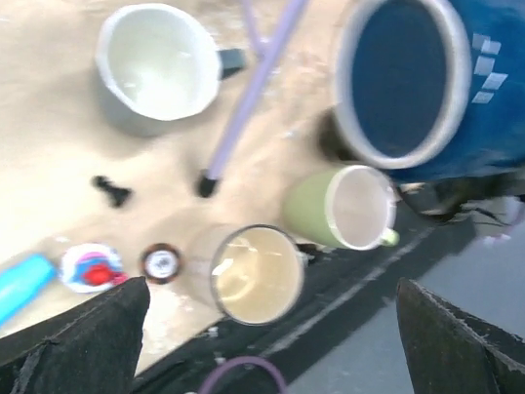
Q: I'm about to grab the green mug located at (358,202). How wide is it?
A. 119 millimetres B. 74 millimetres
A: B. 74 millimetres
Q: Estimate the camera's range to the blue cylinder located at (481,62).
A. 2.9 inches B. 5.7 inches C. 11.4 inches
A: B. 5.7 inches
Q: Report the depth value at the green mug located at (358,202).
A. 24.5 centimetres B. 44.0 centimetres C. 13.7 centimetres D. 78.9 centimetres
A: B. 44.0 centimetres
